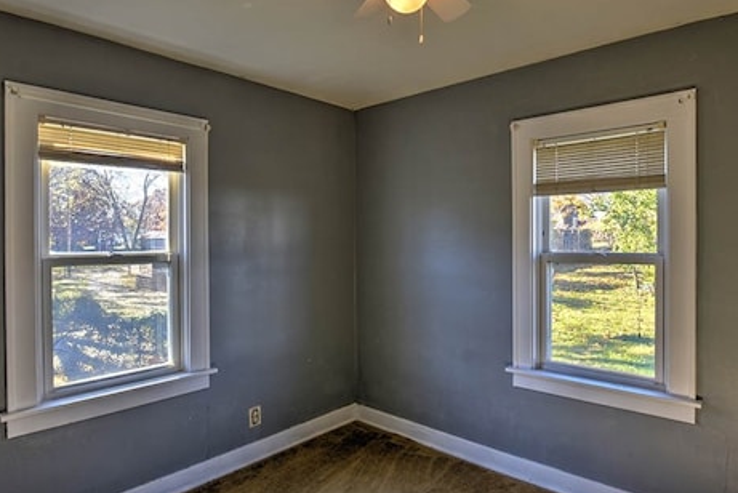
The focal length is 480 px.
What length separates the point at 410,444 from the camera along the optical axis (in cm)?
326

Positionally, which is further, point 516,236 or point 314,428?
point 314,428

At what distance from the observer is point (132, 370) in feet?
8.53

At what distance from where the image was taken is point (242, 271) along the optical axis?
119 inches

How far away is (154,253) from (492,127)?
80.9 inches

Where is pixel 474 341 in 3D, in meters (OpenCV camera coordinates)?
(0.67, 0.60, 3.01)

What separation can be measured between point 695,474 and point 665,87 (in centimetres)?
183

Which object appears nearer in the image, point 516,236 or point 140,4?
point 140,4

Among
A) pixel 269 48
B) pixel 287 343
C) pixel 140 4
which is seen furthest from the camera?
pixel 287 343

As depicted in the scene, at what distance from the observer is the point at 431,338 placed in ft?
10.6

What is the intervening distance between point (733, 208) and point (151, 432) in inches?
120

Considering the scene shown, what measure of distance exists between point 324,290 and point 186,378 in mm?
1116

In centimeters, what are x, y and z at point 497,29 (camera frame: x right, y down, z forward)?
(62, -104, 226)

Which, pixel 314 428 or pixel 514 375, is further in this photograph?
pixel 314 428

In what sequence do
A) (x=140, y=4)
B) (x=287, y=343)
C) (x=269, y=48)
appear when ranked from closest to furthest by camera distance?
(x=140, y=4) < (x=269, y=48) < (x=287, y=343)

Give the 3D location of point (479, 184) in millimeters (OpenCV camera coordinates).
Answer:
(688, -383, 2948)

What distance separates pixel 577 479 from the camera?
256 cm

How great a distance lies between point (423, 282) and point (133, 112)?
1.98 meters

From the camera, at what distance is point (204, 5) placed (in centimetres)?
208

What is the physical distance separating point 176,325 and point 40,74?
1385 mm

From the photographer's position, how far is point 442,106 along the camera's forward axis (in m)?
3.13

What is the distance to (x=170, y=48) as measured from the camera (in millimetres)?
2548

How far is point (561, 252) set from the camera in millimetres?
2661
